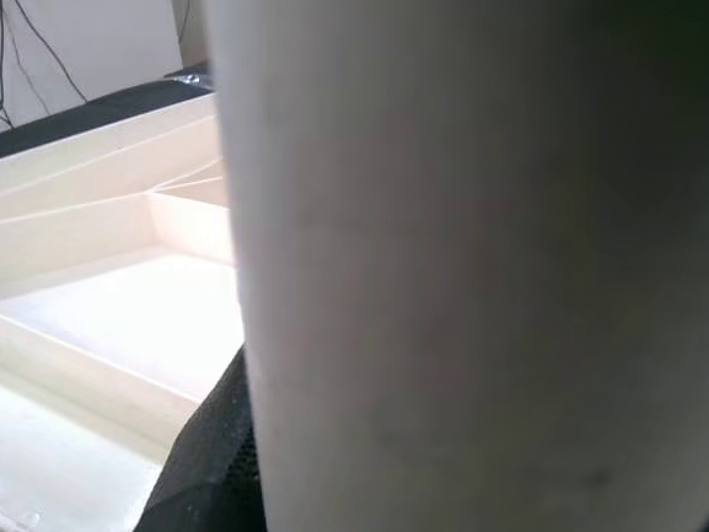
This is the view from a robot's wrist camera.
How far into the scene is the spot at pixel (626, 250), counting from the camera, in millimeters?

About 50 millimeters.

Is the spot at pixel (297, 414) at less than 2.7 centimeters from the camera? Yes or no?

No.

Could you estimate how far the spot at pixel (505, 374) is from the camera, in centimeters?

About 5.5 centimeters.

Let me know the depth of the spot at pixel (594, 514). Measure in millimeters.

About 63 millimeters.

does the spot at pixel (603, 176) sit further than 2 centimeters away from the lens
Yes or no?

Yes.

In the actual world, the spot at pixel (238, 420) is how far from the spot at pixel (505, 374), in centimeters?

About 3.3 centimeters.

